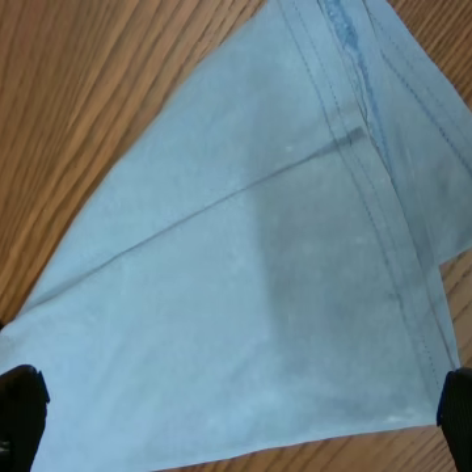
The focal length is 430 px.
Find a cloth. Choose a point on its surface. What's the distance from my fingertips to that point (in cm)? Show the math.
Where the fingertips would meet: at (241, 390), depth ≈ 9.5 cm
Cloth: at (230, 328), depth ≈ 24.8 cm
Ahead = object depth - fingertip depth = 24.8 - 9.5 = 15.3 cm
Right of the fingertips ≈ -0.7 cm
Down from the fingertips ≈ 2.0 cm
Straight-line distance = √(ahead² + right² + down²) = √(15.3² + (-0.7)² + 2.0²) = 15.4 cm
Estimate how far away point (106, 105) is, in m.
0.230
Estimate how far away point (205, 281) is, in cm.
24.3
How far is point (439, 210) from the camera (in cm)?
20.5
